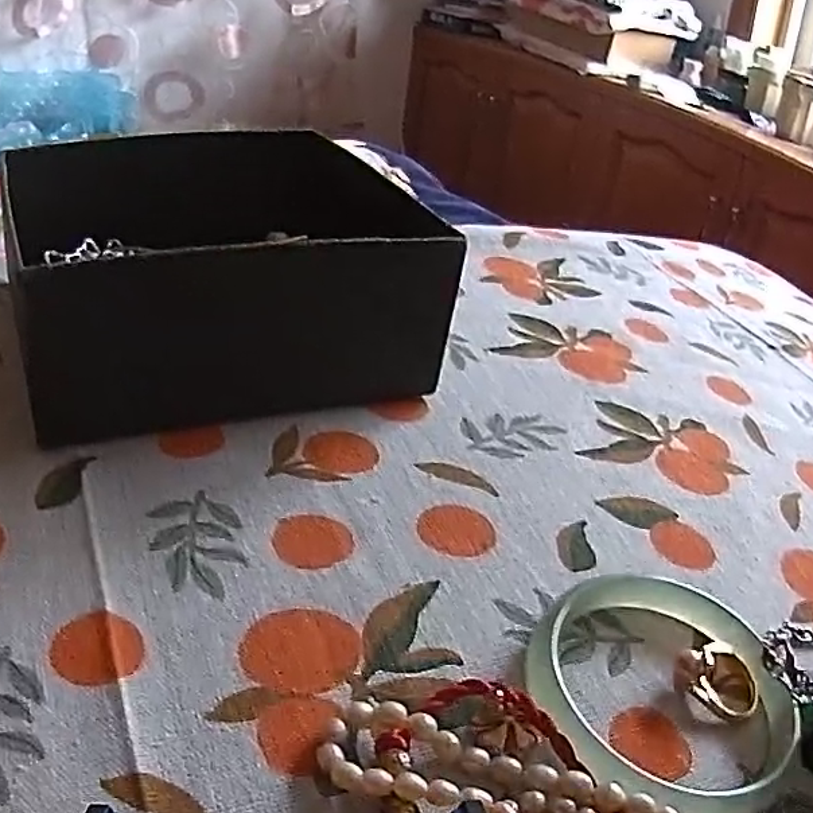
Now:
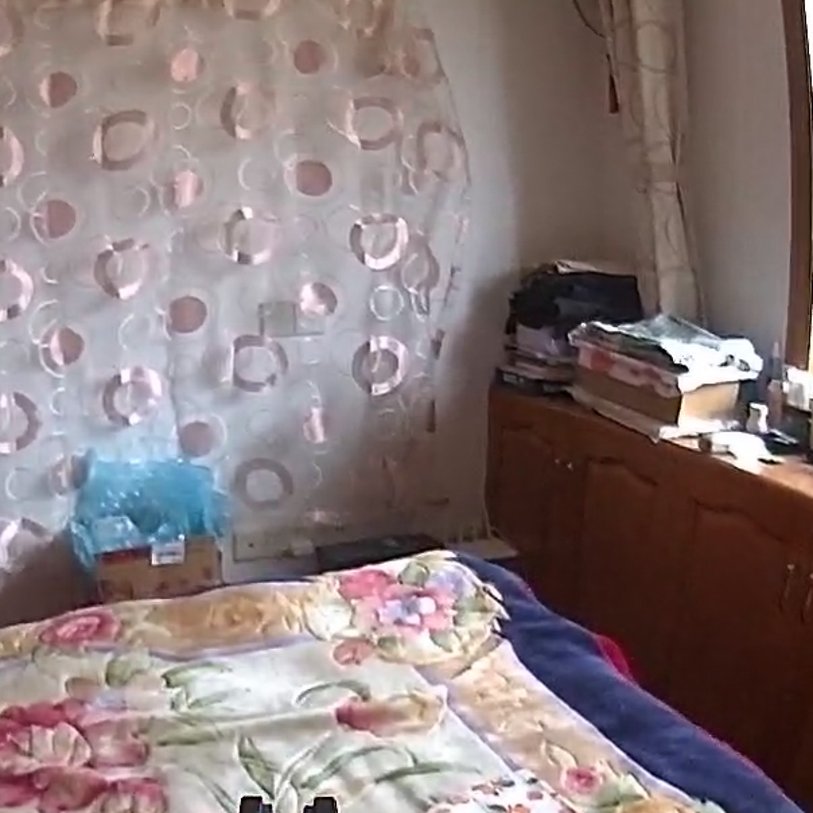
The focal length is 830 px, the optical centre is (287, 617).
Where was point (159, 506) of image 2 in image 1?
[64, 114]
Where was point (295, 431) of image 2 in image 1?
[209, 46]
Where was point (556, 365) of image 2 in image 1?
[486, 6]
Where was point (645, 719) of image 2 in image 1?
hidden
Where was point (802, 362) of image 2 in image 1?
[744, 35]
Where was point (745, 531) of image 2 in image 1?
[668, 165]
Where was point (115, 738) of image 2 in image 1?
hidden
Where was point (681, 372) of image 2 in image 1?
[614, 11]
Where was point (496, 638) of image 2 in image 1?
hidden
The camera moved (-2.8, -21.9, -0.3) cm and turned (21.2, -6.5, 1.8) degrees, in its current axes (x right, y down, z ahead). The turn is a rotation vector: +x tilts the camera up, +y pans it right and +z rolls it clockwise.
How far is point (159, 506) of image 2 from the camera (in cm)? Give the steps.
Match in image 1: (64, 114)
Lens distortion: too large to triangulate
Depth ≈ 199.9 cm
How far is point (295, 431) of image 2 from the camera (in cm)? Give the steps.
Match in image 1: (209, 46)
Lens distortion: too large to triangulate
Depth ≈ 208.9 cm
